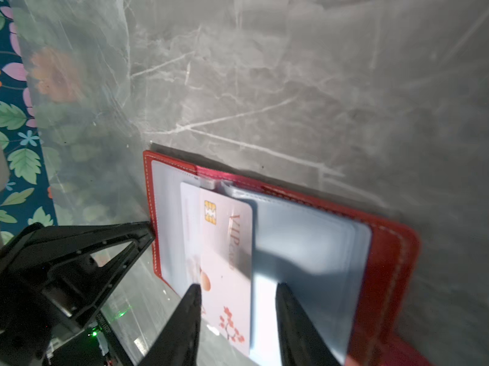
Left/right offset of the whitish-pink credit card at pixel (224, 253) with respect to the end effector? To be in line with the whitish-pink credit card at pixel (224, 253), the fingertips should slide 0.2 inches left.
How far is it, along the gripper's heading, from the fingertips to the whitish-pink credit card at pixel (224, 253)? The remaining forward travel before the fingers are even with the whitish-pink credit card at pixel (224, 253) is 1.1 inches.
